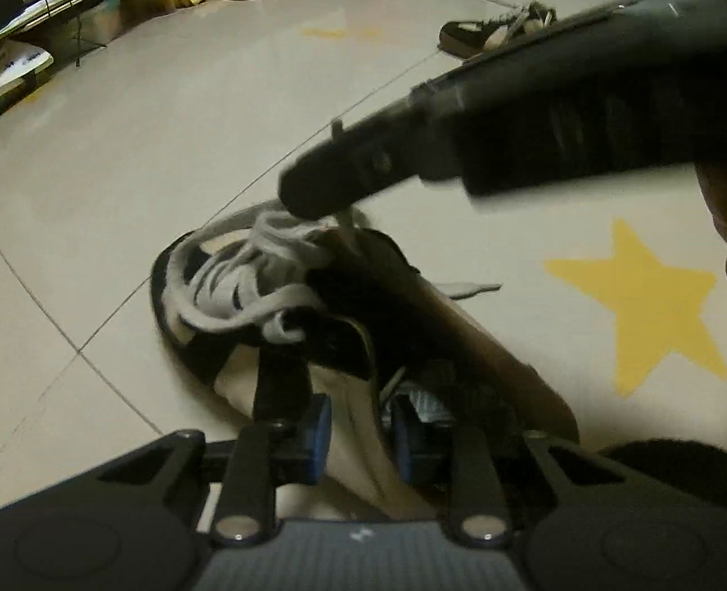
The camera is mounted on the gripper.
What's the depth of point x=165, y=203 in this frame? 34.5 centimetres
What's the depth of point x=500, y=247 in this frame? 29.6 centimetres
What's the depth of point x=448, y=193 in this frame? 33.7 centimetres
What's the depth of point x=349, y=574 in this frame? 4.8 centimetres
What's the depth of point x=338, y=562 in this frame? 5.1 centimetres
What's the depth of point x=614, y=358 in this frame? 23.4 centimetres
